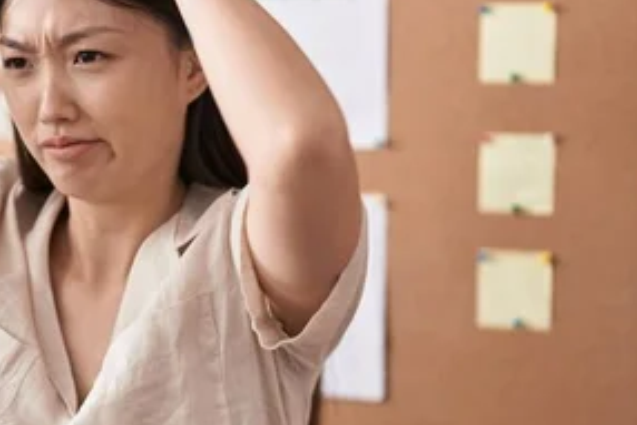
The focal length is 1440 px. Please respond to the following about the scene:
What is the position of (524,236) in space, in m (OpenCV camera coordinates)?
(0.29, 0.03, 2.02)

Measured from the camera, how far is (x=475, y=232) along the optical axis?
6.71 ft

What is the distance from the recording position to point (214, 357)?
4.35 ft

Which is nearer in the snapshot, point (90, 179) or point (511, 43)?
point (90, 179)

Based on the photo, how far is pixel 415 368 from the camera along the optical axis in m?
2.09

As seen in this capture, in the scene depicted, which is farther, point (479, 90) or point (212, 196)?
point (479, 90)

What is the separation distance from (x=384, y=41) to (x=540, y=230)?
0.35 meters

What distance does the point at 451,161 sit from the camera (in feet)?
6.73

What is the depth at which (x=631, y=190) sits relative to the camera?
196 centimetres

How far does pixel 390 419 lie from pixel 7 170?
794 mm

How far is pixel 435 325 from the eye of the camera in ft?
6.81

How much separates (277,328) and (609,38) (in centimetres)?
87

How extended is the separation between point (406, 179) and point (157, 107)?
77cm

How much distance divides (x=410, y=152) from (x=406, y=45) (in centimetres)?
15

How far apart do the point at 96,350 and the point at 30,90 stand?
0.86 feet

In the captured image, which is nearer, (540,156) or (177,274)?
(177,274)

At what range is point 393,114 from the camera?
6.80 ft

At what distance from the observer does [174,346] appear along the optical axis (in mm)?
1318

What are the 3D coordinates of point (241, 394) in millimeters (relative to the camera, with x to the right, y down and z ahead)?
(-71, 169, 1329)

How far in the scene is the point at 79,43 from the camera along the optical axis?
1.32m

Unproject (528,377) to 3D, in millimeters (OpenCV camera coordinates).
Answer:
(294, 230, 2023)
